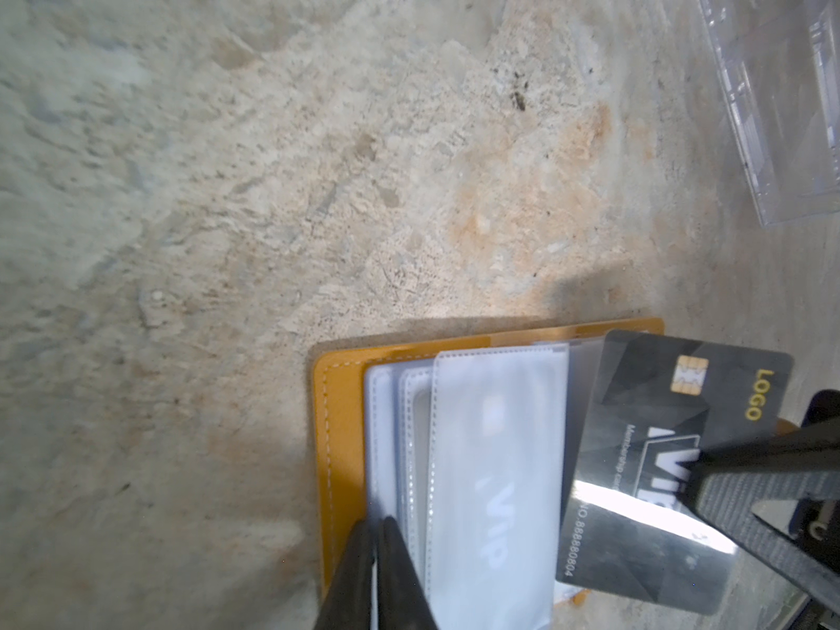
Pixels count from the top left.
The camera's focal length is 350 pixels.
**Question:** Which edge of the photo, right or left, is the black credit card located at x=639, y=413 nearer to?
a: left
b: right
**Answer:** b

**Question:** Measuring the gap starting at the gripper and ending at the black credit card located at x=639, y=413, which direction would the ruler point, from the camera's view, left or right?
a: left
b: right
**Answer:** b

